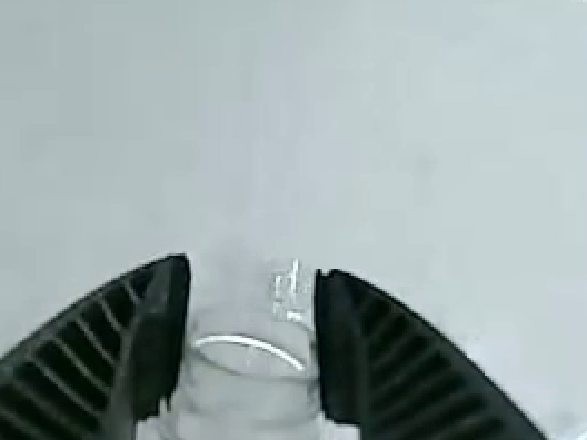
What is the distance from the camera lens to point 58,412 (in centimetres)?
10.6

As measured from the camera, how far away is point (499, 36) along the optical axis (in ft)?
1.514

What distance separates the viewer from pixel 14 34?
396 mm

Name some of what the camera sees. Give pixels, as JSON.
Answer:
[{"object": "clear uncapped bottle", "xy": [245, 430]}]

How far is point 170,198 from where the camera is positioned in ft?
1.277

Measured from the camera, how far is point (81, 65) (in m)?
0.399

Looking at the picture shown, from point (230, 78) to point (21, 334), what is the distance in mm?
135

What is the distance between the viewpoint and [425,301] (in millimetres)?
403

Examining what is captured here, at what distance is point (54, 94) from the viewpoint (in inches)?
15.42

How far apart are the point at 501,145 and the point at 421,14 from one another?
71 mm

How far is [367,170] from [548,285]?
0.089 metres

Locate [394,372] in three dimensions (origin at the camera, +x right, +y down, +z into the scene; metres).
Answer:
(0.012, 0.018, 0.118)

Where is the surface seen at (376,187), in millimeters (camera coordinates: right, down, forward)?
(35, -13, 416)

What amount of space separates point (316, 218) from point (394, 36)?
99mm

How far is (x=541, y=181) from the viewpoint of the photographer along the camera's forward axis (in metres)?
0.439
